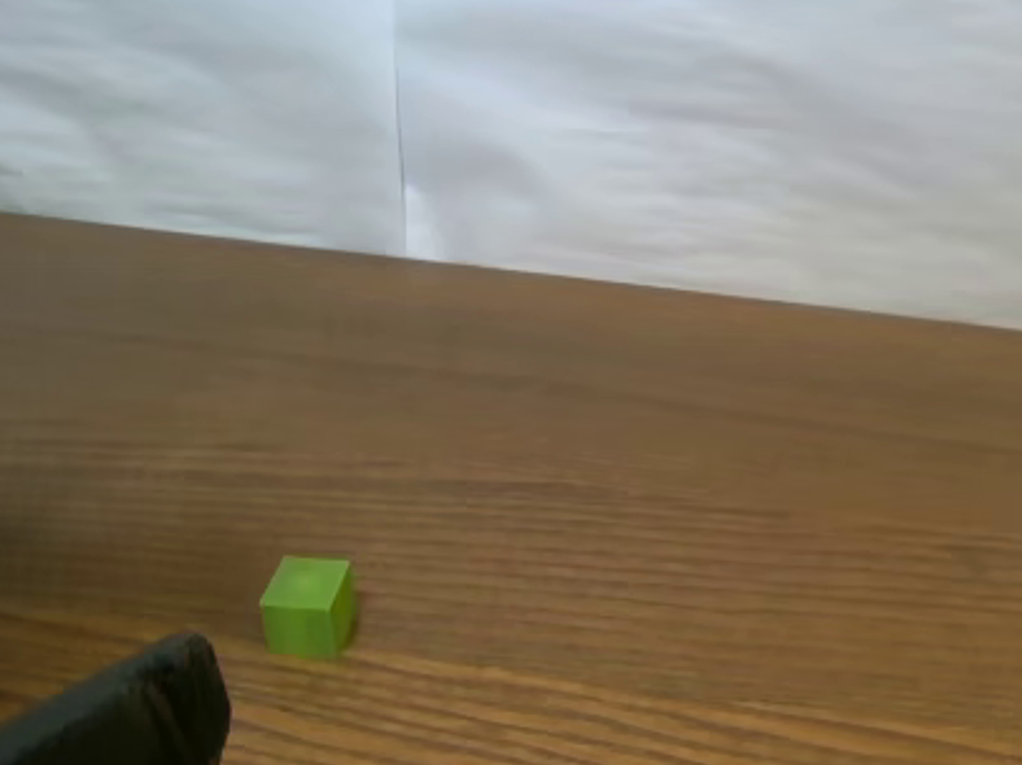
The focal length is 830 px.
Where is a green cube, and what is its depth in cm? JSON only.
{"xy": [306, 602], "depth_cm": 30.7}
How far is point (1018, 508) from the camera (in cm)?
43.3
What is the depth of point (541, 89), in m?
0.57
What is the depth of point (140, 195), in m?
0.64
